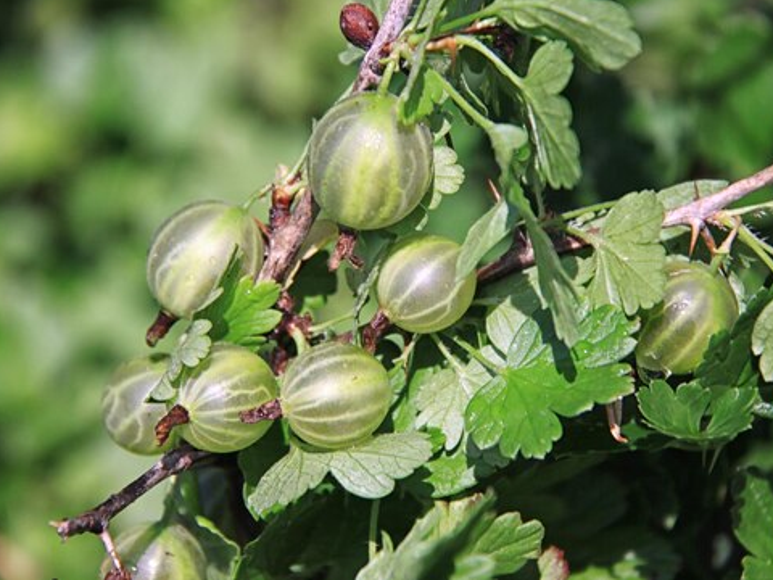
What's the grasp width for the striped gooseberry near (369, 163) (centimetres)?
1.8 cm.

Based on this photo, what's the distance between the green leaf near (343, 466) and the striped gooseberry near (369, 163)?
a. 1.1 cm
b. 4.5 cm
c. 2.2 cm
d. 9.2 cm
b

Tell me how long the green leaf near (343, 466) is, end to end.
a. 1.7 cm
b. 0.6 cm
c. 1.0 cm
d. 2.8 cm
d

